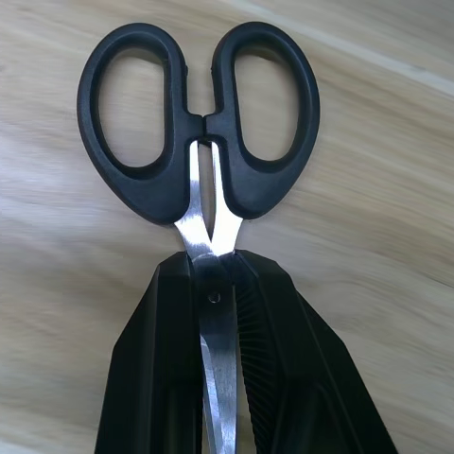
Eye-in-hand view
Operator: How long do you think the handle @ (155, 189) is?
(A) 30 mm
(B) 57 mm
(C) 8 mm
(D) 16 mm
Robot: B
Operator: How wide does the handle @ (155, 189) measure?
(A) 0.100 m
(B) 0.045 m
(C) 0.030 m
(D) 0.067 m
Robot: C
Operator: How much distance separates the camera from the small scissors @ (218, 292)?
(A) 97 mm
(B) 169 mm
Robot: A
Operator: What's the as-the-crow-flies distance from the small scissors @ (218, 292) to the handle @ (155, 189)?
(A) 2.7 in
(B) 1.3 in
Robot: B
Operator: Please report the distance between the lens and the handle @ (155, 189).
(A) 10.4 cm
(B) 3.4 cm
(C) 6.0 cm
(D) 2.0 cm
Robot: A
